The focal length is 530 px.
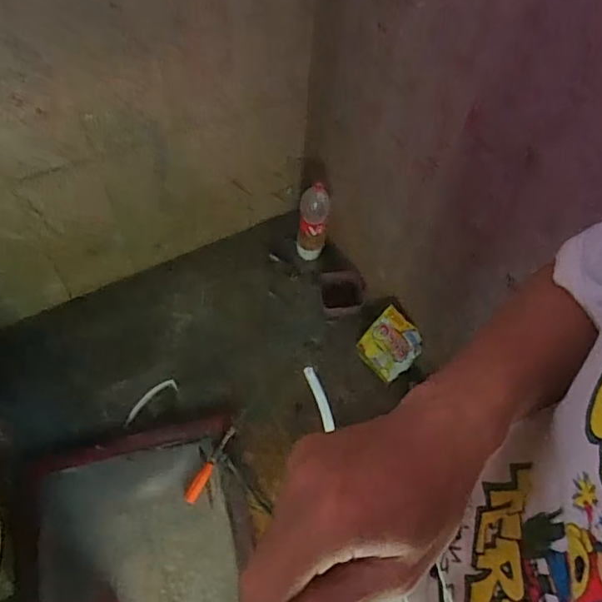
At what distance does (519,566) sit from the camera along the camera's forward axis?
0.333 m

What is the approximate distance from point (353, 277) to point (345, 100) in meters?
0.517

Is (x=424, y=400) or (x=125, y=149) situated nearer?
(x=424, y=400)

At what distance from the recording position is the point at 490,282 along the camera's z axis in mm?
1063

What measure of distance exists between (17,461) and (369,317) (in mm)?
950

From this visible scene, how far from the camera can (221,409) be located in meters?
1.506

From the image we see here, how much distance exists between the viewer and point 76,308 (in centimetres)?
149.9

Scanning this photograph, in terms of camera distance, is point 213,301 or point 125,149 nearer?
point 125,149

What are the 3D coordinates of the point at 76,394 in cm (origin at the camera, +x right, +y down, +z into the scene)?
(-59.7, 24.7, 142.8)

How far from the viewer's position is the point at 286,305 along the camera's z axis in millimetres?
1593

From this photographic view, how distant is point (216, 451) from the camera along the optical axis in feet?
4.467

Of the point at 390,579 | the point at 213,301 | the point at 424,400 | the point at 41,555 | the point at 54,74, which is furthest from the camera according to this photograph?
the point at 213,301

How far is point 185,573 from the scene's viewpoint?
123.7 centimetres

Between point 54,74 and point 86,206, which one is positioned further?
point 86,206

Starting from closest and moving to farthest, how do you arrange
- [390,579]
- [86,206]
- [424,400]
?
[390,579] < [424,400] < [86,206]

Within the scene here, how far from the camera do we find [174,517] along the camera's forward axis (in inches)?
51.05

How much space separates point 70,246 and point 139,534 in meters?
0.755

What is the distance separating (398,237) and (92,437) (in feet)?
3.047

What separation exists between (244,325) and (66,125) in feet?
2.298

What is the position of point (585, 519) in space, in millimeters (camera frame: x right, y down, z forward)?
(148, 114, 279)

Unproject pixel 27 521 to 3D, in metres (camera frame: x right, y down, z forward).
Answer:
(-0.611, 0.493, 1.210)

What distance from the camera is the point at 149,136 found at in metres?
1.256

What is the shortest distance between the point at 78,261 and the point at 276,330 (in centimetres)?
58.6
